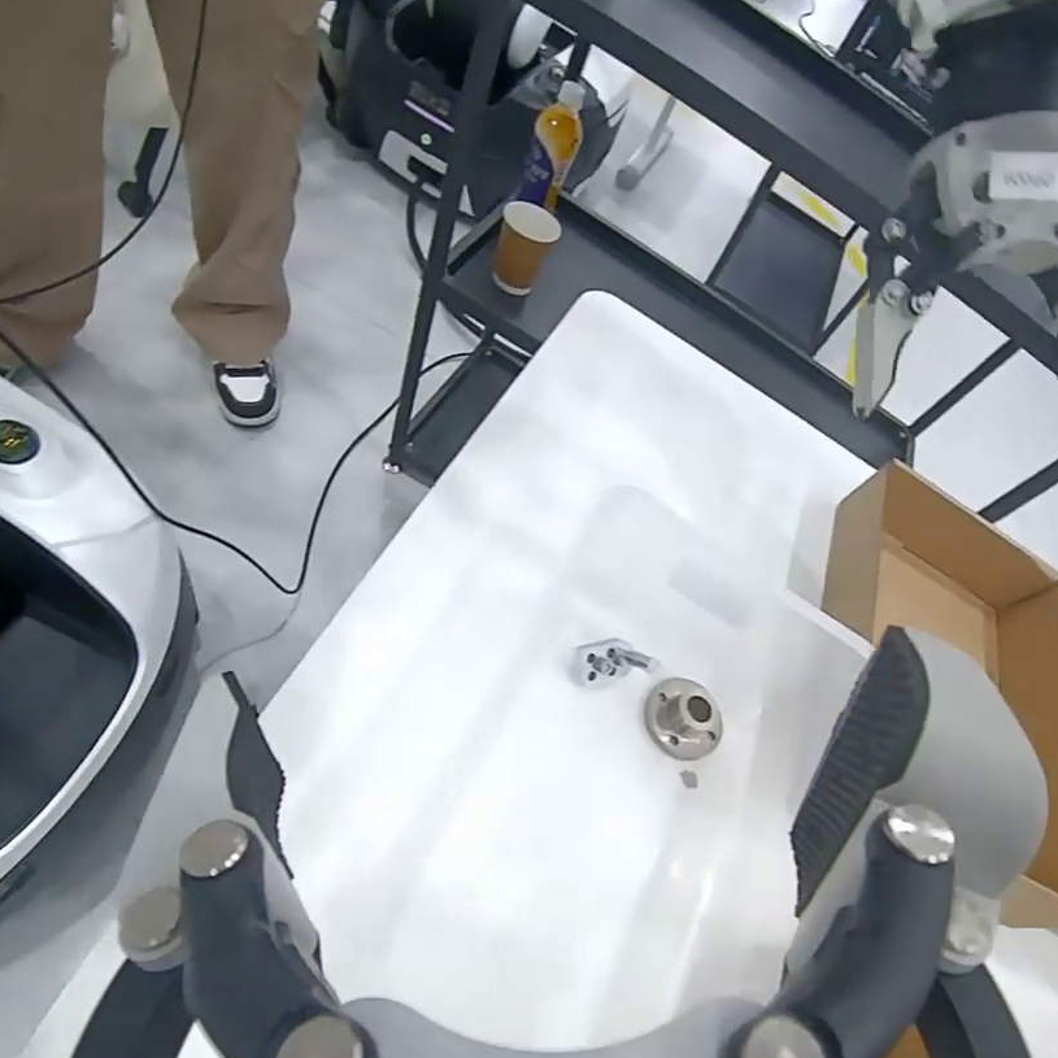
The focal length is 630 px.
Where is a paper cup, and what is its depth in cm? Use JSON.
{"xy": [527, 235], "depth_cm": 73.2}
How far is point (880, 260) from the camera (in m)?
0.266
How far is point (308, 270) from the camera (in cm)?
118.3
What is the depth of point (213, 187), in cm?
79.9
